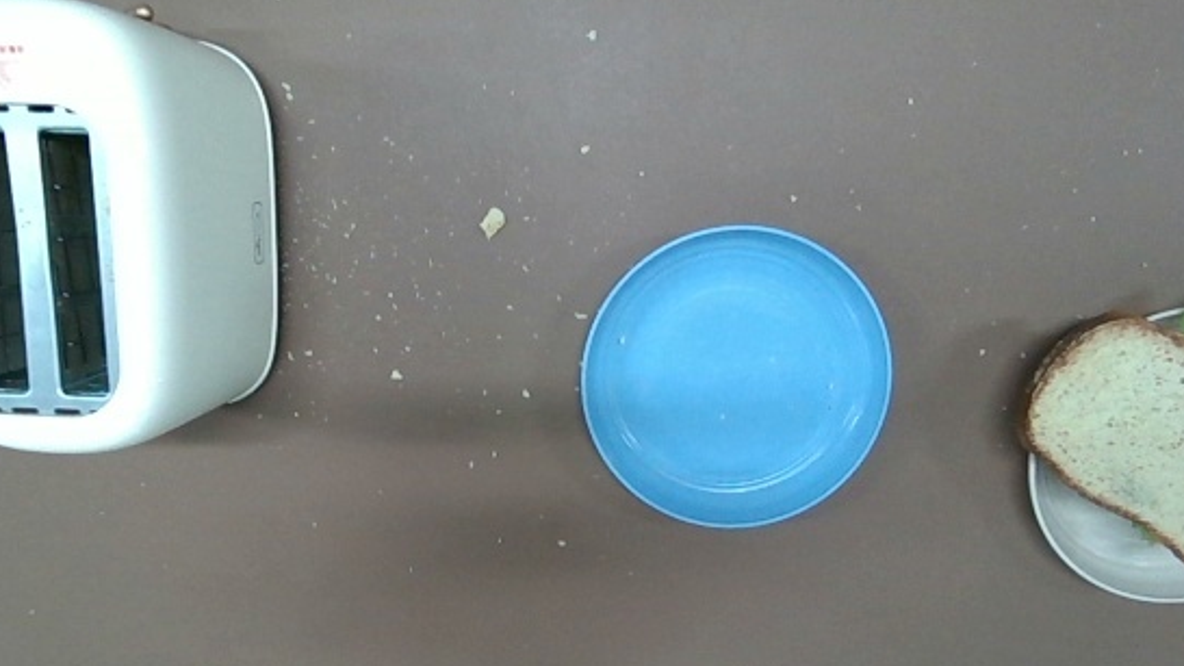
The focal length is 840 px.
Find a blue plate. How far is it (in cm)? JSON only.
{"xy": [740, 350], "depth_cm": 55.8}
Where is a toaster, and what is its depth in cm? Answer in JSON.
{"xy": [85, 148], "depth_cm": 42.1}
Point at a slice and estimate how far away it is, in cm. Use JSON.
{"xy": [1130, 408], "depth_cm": 50.4}
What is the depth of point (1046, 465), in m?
0.55
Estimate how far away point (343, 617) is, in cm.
61.2
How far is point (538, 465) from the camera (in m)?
0.58
